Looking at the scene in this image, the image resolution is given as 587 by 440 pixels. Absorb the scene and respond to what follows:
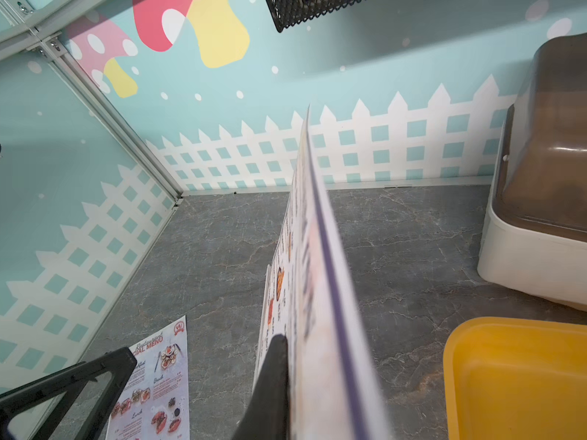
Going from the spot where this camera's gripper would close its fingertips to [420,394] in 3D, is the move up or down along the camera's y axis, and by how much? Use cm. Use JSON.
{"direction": "down", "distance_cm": 14.1}

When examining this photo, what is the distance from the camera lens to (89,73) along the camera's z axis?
1.722 ft

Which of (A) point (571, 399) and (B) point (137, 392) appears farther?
(B) point (137, 392)

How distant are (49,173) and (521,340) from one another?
795 mm

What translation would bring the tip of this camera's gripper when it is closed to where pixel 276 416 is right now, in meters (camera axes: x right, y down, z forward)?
(-0.003, -0.004, -0.036)

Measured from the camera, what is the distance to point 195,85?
1.591 ft

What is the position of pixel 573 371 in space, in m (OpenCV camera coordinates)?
(0.288, 0.145, 0.263)

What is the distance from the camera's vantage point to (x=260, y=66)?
0.426m

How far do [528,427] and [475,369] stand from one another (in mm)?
54

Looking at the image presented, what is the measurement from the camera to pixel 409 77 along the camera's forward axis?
15.11 inches

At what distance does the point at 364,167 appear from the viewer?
20.71 inches

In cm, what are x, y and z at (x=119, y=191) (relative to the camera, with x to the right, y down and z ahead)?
(-44.6, -6.8, 62.0)

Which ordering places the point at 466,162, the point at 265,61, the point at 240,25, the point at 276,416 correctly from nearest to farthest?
the point at 276,416 → the point at 240,25 → the point at 265,61 → the point at 466,162

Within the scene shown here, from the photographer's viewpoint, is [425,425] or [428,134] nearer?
[425,425]

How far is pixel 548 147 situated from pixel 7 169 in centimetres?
75.9

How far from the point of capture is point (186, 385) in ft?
1.261

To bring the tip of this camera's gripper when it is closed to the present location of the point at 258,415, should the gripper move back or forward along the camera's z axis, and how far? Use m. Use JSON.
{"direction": "back", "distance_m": 0.035}

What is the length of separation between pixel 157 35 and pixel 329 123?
1.128 ft

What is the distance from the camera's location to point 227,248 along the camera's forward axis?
531mm

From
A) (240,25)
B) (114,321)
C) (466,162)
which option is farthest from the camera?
(114,321)

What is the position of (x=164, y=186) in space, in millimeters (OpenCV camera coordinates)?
(-385, -94, 722)

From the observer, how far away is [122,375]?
169mm

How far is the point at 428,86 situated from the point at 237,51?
320 millimetres

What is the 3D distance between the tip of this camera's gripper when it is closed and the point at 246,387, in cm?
32.0

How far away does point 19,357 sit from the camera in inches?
17.95

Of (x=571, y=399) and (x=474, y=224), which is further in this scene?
(x=474, y=224)

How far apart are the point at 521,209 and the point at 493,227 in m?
0.032
